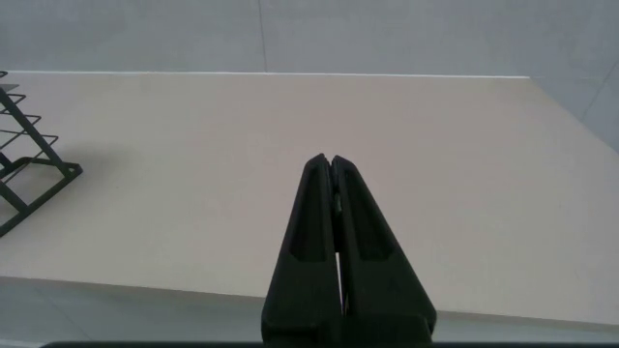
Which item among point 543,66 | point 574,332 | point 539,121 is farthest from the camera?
point 543,66

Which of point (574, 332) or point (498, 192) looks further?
point (498, 192)

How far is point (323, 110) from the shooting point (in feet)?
1.806

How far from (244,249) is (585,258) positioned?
1.214ft

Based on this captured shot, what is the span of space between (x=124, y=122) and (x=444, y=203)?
52.5 cm

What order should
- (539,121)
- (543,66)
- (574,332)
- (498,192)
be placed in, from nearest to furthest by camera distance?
(574,332)
(498,192)
(539,121)
(543,66)

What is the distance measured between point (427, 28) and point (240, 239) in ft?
2.021

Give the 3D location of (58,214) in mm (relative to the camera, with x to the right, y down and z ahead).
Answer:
(-312, 50, 391)

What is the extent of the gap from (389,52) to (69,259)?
0.704 m

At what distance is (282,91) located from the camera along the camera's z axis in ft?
1.976

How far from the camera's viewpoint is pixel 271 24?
2.339ft

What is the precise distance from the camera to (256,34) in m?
0.730

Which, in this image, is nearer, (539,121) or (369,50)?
(539,121)

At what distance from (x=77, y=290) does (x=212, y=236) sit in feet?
0.494

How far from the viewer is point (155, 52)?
78.0 centimetres

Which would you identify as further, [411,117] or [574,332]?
[411,117]

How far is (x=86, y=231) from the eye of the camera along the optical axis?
371 millimetres

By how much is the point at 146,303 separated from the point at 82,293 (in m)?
0.072

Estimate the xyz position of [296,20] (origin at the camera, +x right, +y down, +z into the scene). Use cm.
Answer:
(-2.5, -34.5, 70.3)

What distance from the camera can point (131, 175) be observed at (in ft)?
1.439

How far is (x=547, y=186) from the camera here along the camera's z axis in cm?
41.3

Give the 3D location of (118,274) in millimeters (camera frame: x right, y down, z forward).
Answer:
(-200, 105, 331)

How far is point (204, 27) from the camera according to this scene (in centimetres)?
72.9
